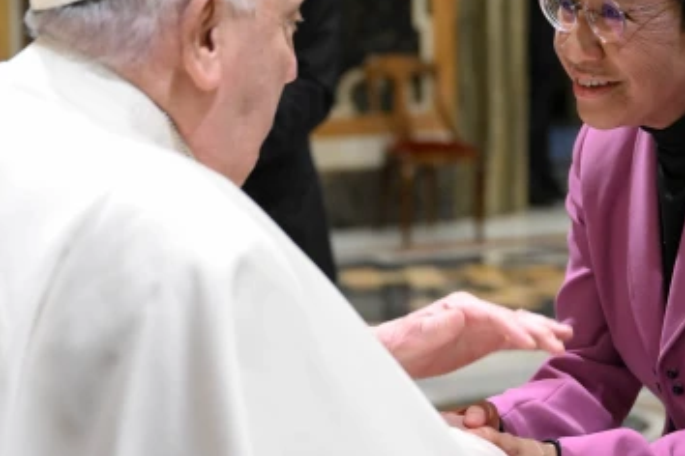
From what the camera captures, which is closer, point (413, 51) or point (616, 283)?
point (616, 283)

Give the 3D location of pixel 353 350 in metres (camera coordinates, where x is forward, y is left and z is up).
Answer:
(1.61, -0.01, -0.13)

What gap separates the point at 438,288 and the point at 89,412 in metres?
6.20

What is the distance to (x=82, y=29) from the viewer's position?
5.49 ft

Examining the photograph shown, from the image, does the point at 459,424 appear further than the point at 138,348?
Yes

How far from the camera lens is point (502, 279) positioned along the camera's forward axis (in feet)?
25.9

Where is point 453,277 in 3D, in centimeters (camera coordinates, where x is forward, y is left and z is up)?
(796, -58, -26)

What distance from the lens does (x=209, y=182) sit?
5.18 feet

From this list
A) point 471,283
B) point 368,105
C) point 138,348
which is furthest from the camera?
point 368,105

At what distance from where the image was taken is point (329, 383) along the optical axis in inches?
61.3

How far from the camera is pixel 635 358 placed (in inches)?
88.2

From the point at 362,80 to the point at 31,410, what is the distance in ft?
26.0

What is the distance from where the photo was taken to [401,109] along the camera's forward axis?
9198 mm

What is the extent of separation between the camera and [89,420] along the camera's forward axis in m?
1.51

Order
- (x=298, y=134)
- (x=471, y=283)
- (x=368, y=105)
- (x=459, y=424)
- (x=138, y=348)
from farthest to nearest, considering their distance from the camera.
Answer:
(x=368, y=105)
(x=471, y=283)
(x=298, y=134)
(x=459, y=424)
(x=138, y=348)

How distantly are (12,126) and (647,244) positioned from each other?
0.93 metres

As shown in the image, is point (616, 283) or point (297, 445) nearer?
point (297, 445)

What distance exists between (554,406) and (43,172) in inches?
38.7

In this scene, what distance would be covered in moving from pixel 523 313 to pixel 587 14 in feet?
1.34

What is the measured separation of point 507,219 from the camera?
992 centimetres

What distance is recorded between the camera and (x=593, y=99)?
206 centimetres

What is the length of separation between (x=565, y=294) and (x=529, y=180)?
8.25 meters

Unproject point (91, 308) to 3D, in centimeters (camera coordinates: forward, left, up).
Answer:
(150, 24, -8)
